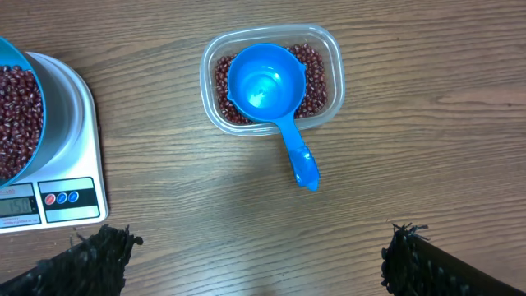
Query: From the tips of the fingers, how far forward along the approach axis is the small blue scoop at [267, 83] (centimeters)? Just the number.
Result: 26.8
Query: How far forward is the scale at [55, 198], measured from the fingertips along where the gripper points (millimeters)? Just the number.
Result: 205
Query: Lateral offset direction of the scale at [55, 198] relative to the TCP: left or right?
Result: left
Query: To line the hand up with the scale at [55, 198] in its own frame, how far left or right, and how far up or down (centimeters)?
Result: left: 26.3, down: 12.8
